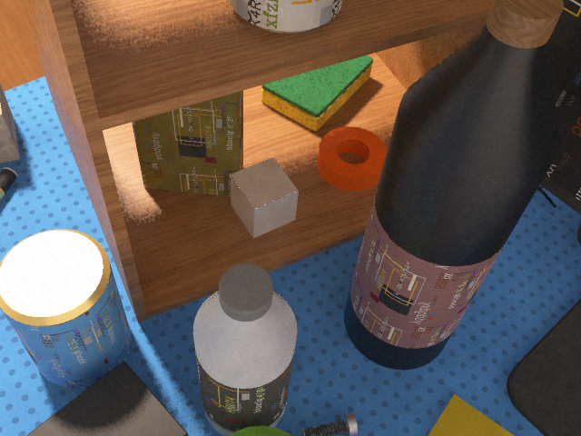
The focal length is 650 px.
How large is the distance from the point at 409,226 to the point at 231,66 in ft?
0.46

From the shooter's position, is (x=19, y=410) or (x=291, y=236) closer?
(x=19, y=410)

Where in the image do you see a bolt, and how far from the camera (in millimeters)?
(335,427), 470 millimeters

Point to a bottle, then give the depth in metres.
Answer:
(244, 351), 0.372 metres

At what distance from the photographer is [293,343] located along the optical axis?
0.39m

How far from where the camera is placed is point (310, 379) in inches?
19.88

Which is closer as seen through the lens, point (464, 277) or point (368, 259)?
point (464, 277)

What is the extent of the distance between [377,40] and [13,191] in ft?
1.23

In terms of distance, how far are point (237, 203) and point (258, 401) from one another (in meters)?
0.20

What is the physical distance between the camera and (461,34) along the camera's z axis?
58.2 centimetres

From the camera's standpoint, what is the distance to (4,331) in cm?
51.3

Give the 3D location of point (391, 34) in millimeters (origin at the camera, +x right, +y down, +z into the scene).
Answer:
(63, -114, 401)

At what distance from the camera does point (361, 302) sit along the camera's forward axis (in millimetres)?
477

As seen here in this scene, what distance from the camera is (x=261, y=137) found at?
64.2 centimetres

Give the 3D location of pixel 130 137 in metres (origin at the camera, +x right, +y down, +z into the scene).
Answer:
(-0.156, -0.078, 0.631)

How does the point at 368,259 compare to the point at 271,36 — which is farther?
the point at 368,259

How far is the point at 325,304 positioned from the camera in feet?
1.79

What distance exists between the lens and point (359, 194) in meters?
0.61

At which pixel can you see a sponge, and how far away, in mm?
[317, 91], 649 mm

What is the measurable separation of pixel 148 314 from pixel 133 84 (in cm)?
22.4
